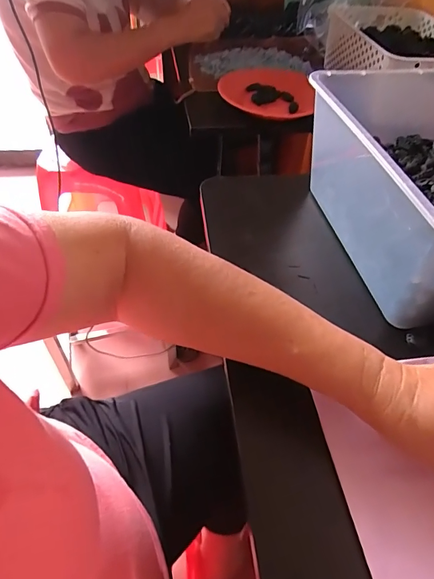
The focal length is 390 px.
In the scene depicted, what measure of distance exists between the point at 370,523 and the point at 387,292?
7.59 inches

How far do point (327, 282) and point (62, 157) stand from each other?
866mm

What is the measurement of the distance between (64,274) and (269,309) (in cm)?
14.4

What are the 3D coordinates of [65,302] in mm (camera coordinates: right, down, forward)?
(-98, 8, 254)

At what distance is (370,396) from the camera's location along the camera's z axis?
0.266 m

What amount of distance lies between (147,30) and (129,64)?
0.241 ft

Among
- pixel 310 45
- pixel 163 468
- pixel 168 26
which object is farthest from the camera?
pixel 310 45

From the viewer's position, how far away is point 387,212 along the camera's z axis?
0.343 meters

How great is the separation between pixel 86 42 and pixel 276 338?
72.5 cm

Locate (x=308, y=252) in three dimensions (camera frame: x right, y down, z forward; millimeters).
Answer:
(134, -55, 557)

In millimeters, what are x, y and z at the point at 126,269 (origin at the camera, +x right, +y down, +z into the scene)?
(-68, -15, 288)

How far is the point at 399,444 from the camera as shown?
0.857 feet

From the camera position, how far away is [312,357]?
27.6 centimetres

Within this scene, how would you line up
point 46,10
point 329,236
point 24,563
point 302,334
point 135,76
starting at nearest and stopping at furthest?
1. point 24,563
2. point 302,334
3. point 329,236
4. point 46,10
5. point 135,76

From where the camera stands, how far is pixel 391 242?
343 millimetres

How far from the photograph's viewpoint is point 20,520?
0.179 meters

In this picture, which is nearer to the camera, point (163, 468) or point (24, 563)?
point (24, 563)

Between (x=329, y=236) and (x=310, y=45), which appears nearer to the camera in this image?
(x=329, y=236)

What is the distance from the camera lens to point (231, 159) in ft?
2.485

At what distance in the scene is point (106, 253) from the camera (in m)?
0.277

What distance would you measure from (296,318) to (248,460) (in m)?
0.158

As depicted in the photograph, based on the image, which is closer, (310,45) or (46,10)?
(46,10)

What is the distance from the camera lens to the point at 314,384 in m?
0.290
